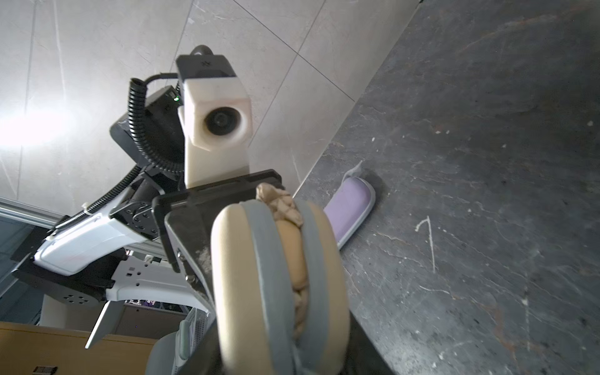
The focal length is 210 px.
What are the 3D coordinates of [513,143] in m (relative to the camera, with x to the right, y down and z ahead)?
(0.254, -0.047, 0.237)

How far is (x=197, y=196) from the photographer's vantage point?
5.58 inches

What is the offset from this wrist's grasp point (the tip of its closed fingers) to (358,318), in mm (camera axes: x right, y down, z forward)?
(107, 136, 226)

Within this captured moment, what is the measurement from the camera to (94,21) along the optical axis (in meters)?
0.453

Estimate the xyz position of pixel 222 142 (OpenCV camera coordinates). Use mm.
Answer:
(-40, -25, 125)

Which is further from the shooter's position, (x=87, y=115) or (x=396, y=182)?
(x=87, y=115)

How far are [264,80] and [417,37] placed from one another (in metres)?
0.355

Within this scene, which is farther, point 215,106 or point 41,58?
point 41,58

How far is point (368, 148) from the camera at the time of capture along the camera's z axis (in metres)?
0.440

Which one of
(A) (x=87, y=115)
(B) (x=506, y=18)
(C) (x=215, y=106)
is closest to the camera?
(C) (x=215, y=106)

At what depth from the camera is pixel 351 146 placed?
495 mm

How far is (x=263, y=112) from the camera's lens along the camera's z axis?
1.949 feet

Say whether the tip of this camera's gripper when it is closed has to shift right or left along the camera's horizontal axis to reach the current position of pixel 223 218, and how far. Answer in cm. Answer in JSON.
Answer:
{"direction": "left", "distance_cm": 2.2}

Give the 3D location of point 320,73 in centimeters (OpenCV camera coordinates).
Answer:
(8.5, -29.0, 56.9)

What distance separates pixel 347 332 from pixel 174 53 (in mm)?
626

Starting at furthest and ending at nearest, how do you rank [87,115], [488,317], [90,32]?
[87,115] → [90,32] → [488,317]

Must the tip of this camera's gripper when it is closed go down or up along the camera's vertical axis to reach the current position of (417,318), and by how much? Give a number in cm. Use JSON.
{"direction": "down", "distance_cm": 9.8}

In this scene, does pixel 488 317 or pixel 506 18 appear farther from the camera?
pixel 506 18

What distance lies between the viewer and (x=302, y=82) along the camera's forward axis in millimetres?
573

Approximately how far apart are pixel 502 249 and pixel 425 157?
0.491ft

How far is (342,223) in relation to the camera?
37.3 centimetres

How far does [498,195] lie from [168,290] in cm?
54.0

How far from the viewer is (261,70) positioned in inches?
21.45

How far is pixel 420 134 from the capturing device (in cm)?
34.5

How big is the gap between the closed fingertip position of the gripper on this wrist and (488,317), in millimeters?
234

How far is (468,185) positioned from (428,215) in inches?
2.22

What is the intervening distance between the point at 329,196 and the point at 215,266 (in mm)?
454
